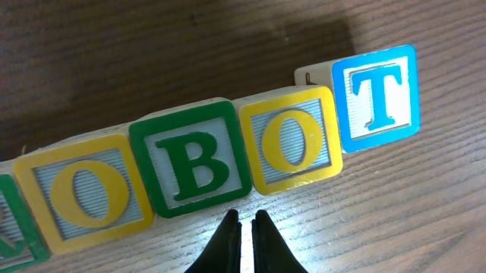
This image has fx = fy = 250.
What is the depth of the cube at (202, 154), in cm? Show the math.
Actual span ≈ 3.0 cm
Endpoints: (140, 171), (242, 144)
Span in the image = √((242 − 140)² + (171 − 144)²) = 106 px
Distance = focal length × actual span / span in the image = 250 × 3.0 / 106 = 7.1 cm
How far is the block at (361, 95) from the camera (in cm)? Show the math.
Actual span ≈ 3.0 cm
Endpoints: (353, 56), (372, 146)
Span in the image = √((372 − 353)² + (146 − 56)²) = 92 px
Distance = focal length × actual span / span in the image = 250 × 3.0 / 92 = 8.2 cm
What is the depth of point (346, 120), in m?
0.078
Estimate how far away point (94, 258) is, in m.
0.102
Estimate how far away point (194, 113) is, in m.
0.069
